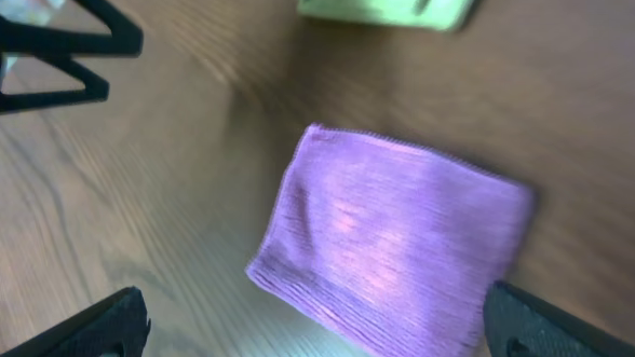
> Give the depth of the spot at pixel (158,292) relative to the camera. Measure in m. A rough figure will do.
0.31 m.
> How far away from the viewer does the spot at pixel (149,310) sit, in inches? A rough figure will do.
12 in.
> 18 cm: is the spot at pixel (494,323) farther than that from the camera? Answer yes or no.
No.
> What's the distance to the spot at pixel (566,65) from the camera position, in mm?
247 mm.
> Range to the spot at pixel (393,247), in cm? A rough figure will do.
21 cm.
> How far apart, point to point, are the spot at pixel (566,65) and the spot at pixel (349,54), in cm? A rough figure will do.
16 cm.
